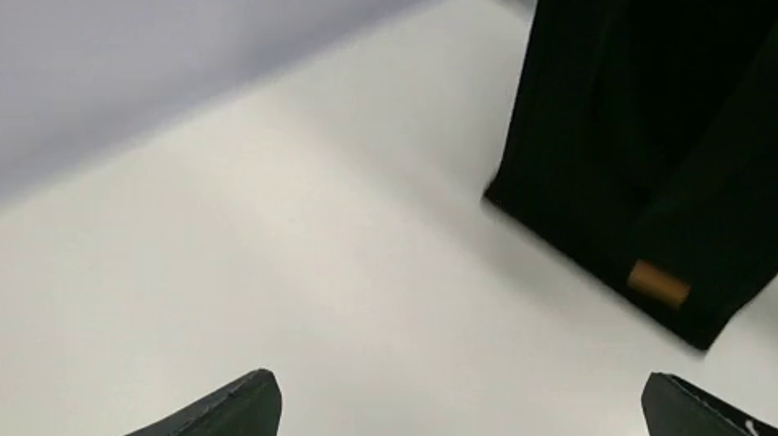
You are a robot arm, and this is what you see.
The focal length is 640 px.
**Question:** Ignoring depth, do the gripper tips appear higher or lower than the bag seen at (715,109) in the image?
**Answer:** lower

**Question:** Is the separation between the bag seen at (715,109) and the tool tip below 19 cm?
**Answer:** no

